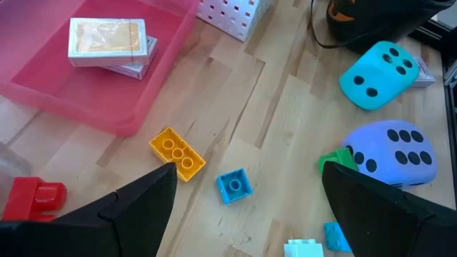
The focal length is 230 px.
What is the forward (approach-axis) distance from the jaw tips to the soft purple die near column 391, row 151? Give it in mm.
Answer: 151 millimeters
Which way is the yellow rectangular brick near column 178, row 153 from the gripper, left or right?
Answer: left
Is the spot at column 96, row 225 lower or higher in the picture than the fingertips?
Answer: lower
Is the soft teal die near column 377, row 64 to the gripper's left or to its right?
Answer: right
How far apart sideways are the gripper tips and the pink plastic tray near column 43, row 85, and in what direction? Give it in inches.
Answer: left by 9.8 inches
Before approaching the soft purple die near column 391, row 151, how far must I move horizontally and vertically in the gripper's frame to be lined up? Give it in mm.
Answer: right by 181 millimeters, down by 61 millimeters
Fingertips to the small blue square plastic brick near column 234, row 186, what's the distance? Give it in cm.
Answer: 17.6 centimeters
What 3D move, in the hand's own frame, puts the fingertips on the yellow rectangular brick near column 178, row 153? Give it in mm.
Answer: left by 73 millimeters, down by 65 millimeters, forward by 155 millimeters
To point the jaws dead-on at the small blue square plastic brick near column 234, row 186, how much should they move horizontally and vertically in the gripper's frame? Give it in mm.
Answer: left by 6 millimeters, down by 103 millimeters
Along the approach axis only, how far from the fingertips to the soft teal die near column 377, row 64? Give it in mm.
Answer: 260 millimeters
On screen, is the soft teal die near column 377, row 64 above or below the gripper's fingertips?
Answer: above
